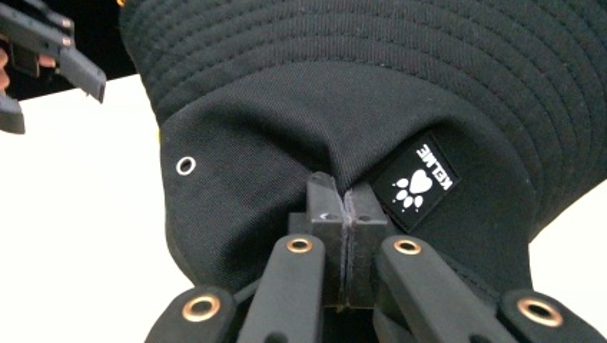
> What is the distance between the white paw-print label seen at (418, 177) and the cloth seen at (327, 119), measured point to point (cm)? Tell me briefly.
Estimated: 4.0 cm.
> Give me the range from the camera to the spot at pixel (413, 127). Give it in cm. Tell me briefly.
Depth: 11.0 cm.
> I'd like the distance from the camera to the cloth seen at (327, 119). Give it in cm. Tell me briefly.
The cloth seen at (327, 119) sits about 11.1 cm away.
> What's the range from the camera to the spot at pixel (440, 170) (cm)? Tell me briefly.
Its depth is about 11.6 cm.
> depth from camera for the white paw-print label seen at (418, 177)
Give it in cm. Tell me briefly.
Around 11.5 cm.
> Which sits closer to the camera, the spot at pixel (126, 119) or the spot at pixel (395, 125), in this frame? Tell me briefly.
The spot at pixel (395, 125) sits closer.
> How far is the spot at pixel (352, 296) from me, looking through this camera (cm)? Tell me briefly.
It's roughly 8.7 cm from the lens.
